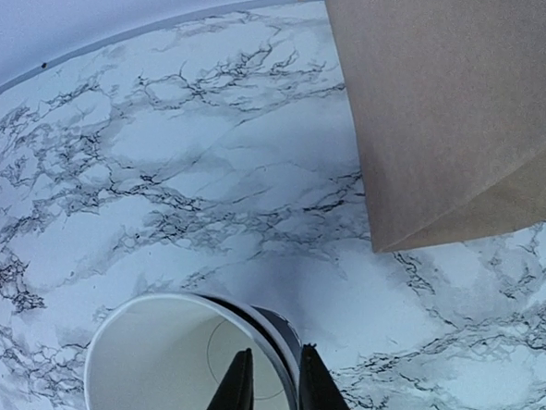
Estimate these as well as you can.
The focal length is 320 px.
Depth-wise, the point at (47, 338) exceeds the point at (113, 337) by fourteen centimetres.
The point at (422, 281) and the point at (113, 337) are twenty centimetres apart.
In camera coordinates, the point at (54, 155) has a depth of thirty-one centimetres.
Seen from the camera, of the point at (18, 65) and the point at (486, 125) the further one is the point at (18, 65).
